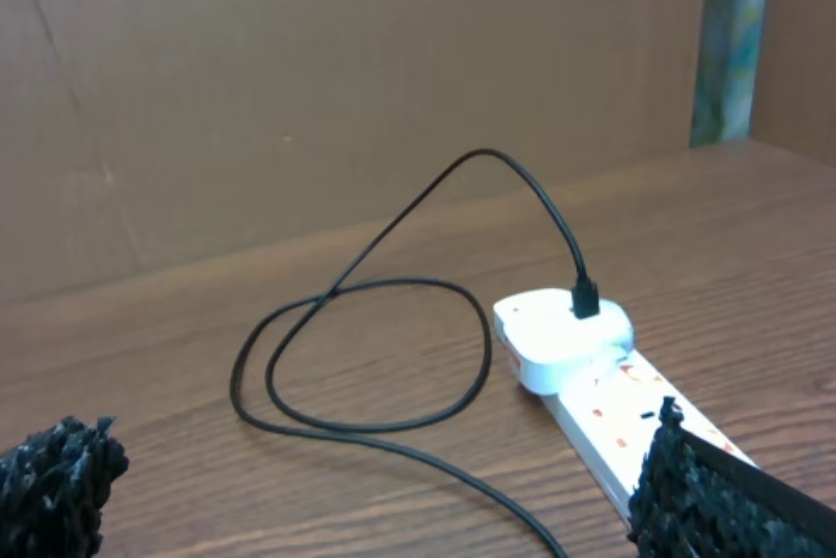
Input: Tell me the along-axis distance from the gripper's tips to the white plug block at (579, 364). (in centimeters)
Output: Approximately 18.2 centimeters.
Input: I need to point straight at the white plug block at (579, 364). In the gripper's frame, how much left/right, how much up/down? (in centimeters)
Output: Right 11.0 centimeters, down 11.5 centimeters.
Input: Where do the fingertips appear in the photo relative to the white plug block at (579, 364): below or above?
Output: Below.
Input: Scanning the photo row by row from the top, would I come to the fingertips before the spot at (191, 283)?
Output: No.
